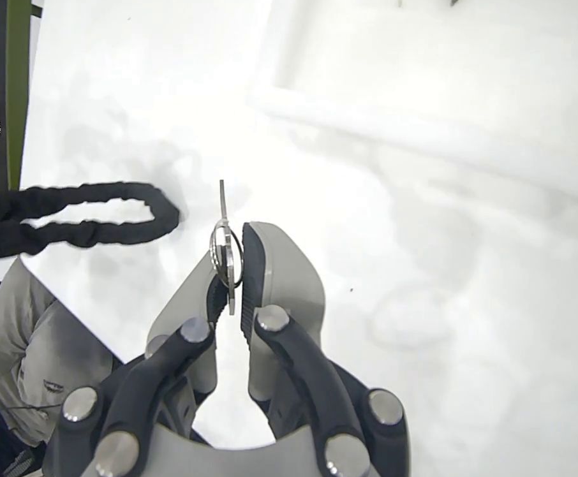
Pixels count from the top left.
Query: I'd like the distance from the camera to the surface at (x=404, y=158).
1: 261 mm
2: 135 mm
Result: 1: 261 mm
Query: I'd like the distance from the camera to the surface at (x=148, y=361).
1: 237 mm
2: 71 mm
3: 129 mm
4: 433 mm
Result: 2: 71 mm
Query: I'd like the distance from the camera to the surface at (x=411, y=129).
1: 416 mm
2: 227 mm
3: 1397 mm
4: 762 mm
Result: 2: 227 mm
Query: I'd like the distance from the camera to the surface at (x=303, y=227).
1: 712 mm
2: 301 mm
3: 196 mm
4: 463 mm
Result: 2: 301 mm
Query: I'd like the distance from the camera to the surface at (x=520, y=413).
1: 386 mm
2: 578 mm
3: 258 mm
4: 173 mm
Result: 3: 258 mm
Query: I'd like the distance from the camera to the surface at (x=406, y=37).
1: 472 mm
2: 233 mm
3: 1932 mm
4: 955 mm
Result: 2: 233 mm
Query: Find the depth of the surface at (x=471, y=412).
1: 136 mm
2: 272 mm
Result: 2: 272 mm
